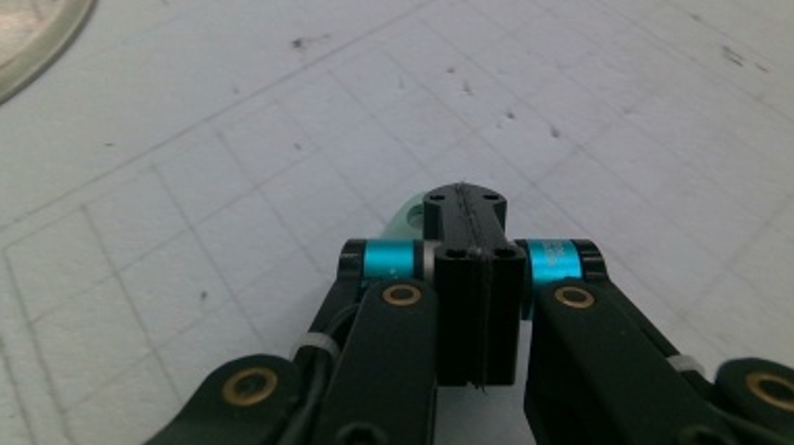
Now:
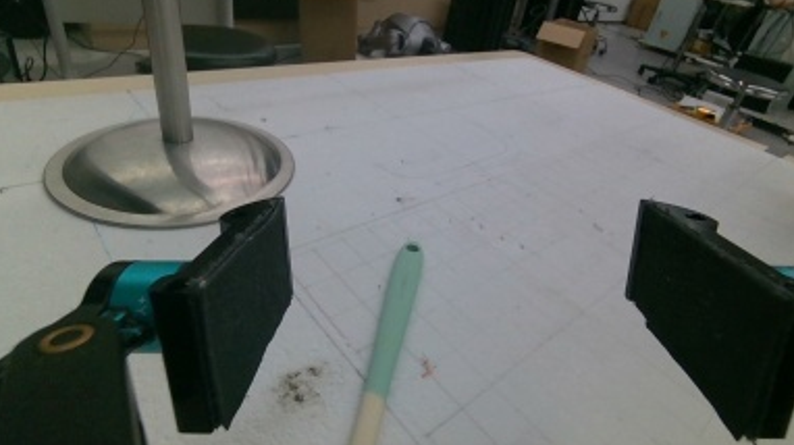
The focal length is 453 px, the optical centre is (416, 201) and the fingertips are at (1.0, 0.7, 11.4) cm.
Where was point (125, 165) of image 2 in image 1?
out of view
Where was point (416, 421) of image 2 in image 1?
out of view
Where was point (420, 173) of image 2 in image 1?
out of view
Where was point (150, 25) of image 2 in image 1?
out of view
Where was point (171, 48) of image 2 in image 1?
out of view
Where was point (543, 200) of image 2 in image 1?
[613, 4]
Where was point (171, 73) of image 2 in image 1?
out of view
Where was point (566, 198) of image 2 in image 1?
out of view
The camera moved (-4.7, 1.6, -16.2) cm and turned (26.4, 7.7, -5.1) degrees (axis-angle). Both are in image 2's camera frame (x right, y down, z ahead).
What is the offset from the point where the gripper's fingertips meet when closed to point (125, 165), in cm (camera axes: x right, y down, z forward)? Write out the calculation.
Same point in image 1: out of view, so can't triangulate
Depth ~ 28.6 cm
Right of the camera = (x - centre x) * depth / focal length = (125 - 416) * 28.6 / 453 = -18.4 cm
Down from the camera = (y - centre y) * depth / focal length = (165 - 201) * 28.6 / 453 = -2.3 cm
Offset = (right, down, depth) - fingertips = (-18.4, -2.3, 28.6) - (1.0, 0.7, 11.4) = (-19.4, -3.0, 17.2) cm
Between the fingers? no
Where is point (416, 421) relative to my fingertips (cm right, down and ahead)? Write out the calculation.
Same point in image 1: out of view, so can't triangulate
Depth ~ 18.2 cm
Right of the camera = (x - centre x) * depth / focal length = (416 - 416) * 18.2 / 453 = 0.0 cm
Down from the camera = (y - centre y) * depth / focal length = (421 - 201) * 18.2 / 453 = 8.8 cm
Offset = (right, down, depth) - fingertips = (0.0, 8.8, 18.2) - (1.0, 0.7, 11.4) = (-1.0, 8.1, 6.8) cm
Between the fingers? no
